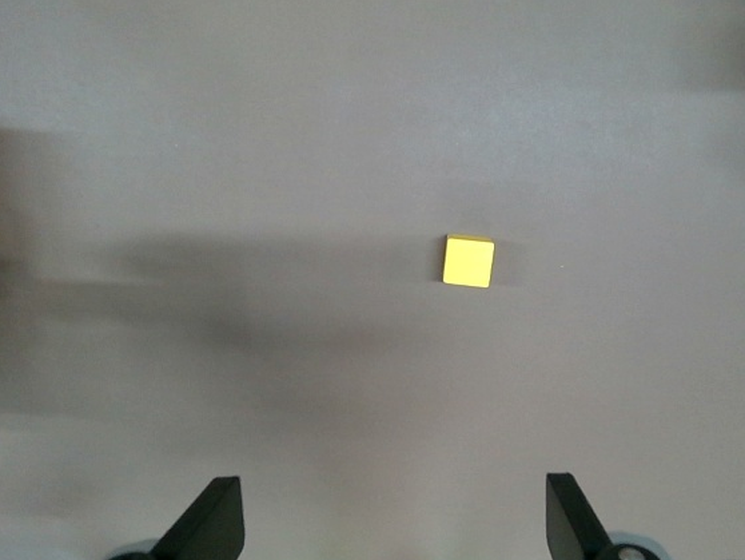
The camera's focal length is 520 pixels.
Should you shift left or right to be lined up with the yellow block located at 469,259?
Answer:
right
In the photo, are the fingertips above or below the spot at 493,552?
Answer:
above
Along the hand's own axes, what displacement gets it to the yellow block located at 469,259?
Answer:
right: 2.2 in, up: 2.1 in and forward: 15.5 in
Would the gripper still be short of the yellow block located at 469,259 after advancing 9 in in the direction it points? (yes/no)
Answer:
yes
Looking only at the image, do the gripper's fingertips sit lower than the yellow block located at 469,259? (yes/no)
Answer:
yes
